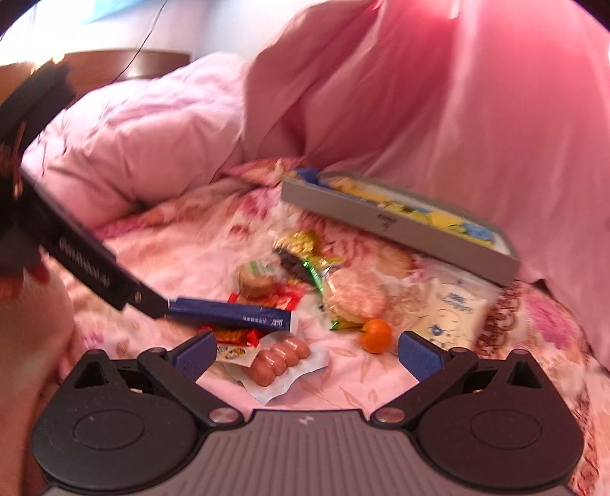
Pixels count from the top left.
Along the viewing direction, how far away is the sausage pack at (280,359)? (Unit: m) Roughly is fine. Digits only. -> 0.24
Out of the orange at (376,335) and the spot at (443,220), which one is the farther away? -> spot at (443,220)
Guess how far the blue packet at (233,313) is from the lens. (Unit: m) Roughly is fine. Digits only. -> 0.27
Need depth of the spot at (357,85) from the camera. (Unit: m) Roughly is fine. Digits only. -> 0.48
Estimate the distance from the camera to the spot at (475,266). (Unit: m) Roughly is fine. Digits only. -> 0.29
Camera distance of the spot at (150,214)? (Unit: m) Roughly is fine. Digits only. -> 0.43
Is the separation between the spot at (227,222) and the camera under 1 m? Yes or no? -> yes
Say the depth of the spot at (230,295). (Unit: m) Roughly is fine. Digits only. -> 0.32
